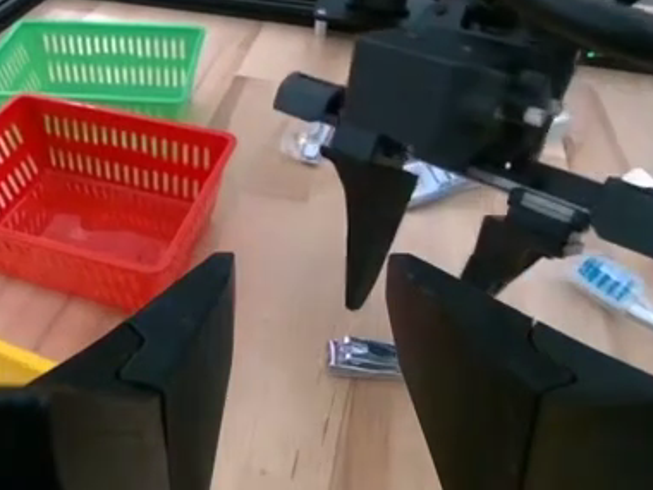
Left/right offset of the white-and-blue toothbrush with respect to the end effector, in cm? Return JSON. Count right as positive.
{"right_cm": 18.4}
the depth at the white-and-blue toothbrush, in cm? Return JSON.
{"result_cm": 31.5}
